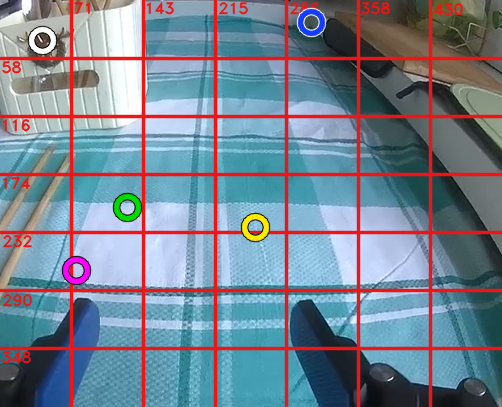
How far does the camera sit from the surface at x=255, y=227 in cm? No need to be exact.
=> 24 cm
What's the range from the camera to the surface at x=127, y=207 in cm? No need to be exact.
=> 25 cm
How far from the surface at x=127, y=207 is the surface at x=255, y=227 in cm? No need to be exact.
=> 10 cm
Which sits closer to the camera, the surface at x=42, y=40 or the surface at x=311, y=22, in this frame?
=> The surface at x=42, y=40
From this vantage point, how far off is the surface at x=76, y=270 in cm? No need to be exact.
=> 20 cm
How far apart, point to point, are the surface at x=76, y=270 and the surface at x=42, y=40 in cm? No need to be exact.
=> 22 cm
